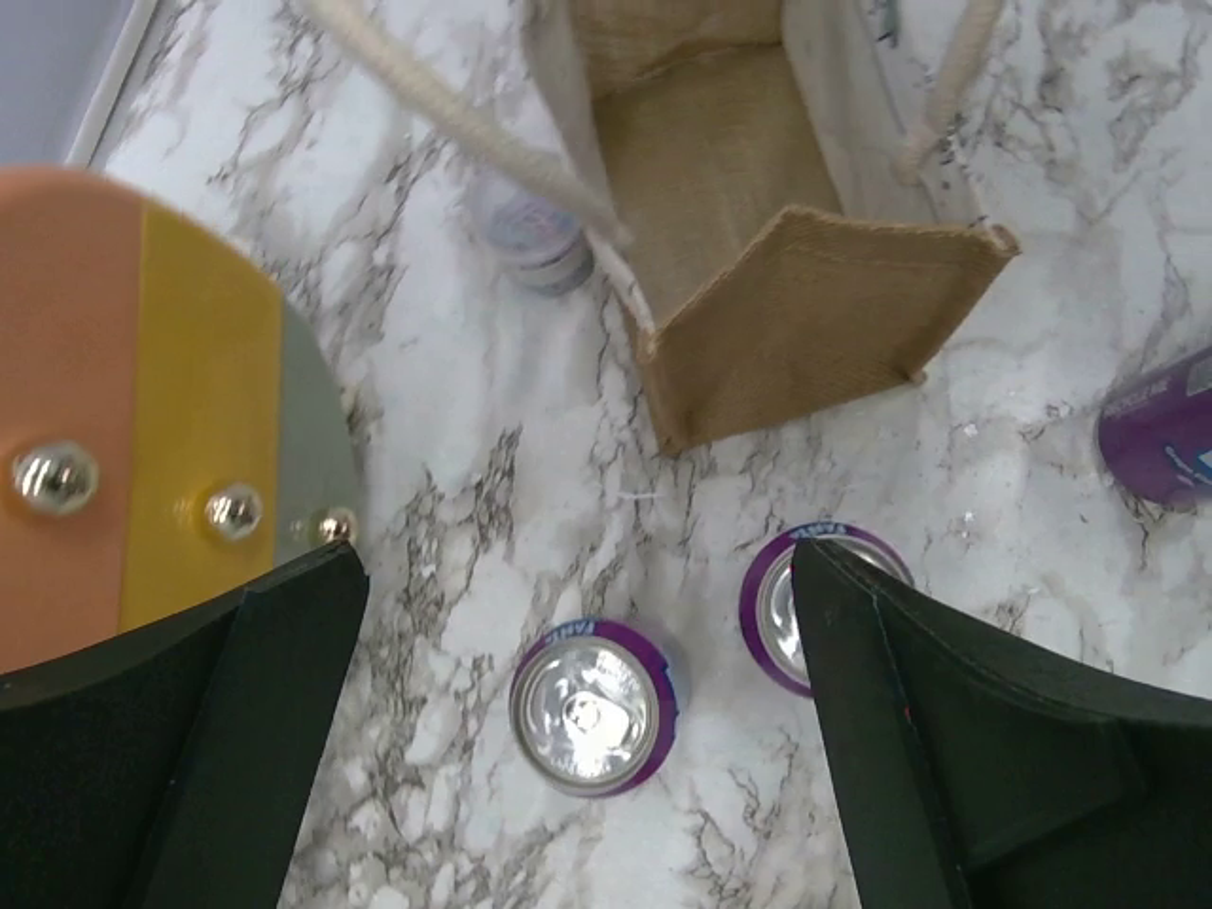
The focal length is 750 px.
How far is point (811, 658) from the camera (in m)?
0.138
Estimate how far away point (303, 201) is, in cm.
45.1
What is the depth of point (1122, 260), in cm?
37.4
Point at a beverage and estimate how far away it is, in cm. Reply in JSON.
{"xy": [595, 686], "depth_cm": 26.6}
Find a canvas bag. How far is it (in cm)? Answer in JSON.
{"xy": [792, 283], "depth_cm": 26.8}
